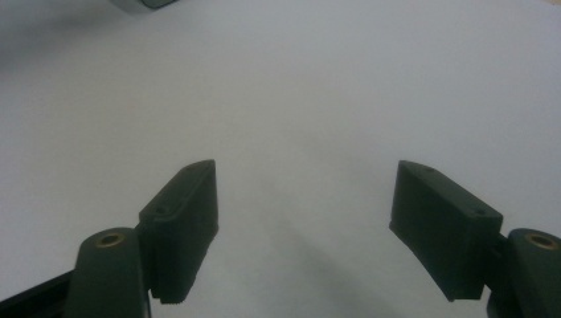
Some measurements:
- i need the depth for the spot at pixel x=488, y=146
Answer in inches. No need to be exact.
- I'd say 8 inches.
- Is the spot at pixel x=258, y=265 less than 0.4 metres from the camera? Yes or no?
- yes
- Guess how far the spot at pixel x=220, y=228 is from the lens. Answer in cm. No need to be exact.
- Depth: 16 centimetres.
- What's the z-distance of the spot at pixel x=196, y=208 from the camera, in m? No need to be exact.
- Somewhere near 0.08 metres.
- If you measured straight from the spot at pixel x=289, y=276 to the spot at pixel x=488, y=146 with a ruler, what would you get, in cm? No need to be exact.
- Best guess: 16 centimetres.
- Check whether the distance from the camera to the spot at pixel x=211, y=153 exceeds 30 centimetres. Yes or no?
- no
